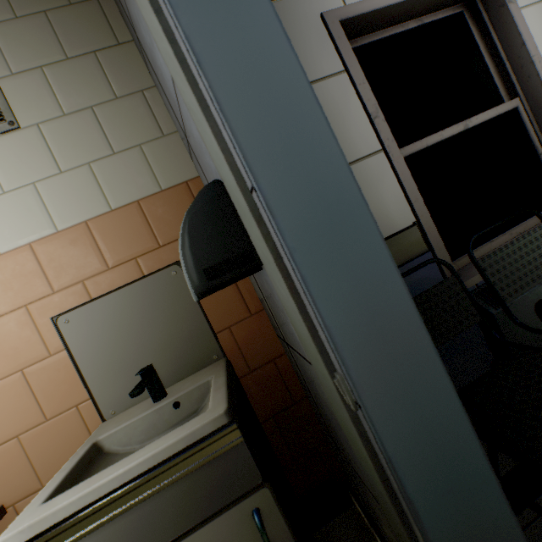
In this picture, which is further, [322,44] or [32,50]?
[322,44]

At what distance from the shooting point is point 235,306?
4.48 ft

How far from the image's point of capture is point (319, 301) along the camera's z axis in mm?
536

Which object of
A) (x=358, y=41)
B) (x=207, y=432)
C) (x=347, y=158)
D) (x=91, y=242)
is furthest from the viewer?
(x=358, y=41)

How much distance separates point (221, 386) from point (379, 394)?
56 centimetres

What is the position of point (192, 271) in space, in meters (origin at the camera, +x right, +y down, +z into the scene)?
(-0.22, 0.00, 0.77)

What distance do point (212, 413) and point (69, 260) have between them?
3.33ft

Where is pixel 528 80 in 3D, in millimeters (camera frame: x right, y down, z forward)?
(1749, -1289, 1838)

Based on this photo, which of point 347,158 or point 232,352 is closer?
point 232,352

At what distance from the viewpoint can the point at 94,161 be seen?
4.24 ft

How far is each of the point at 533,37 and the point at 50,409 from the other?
3.55 m

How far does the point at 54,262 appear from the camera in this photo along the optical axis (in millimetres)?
1235

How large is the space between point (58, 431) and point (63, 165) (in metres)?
1.20

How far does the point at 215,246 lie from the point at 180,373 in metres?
0.81

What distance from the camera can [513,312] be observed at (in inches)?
58.7

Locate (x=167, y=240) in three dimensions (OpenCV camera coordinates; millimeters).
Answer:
(-508, -147, 1327)

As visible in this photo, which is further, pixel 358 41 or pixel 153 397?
pixel 358 41

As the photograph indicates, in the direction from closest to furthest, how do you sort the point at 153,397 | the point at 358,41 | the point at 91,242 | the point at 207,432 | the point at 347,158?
1. the point at 207,432
2. the point at 153,397
3. the point at 91,242
4. the point at 347,158
5. the point at 358,41

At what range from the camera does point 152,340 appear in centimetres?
127

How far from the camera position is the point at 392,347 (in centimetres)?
56

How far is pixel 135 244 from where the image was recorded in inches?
51.2

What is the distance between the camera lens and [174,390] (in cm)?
114

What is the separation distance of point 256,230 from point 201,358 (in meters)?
0.92
